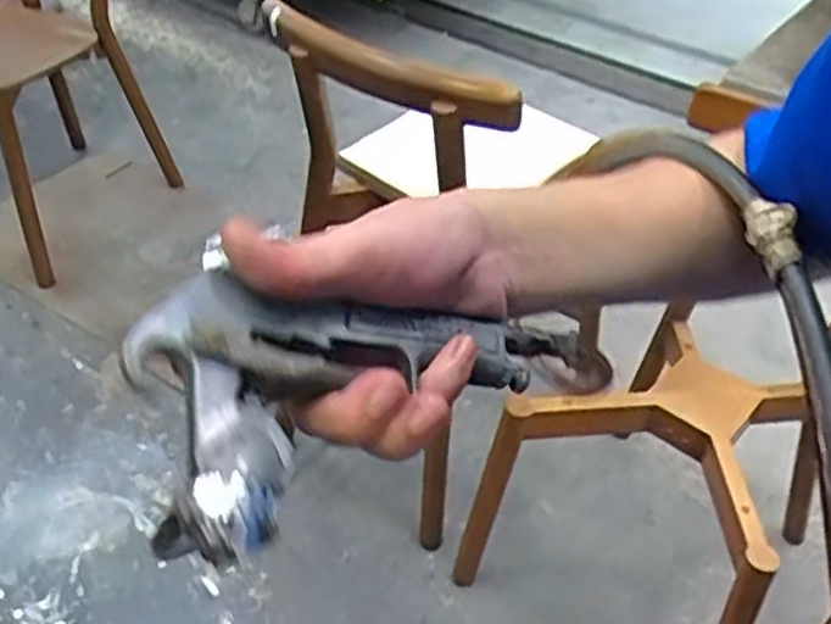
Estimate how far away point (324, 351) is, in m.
0.316
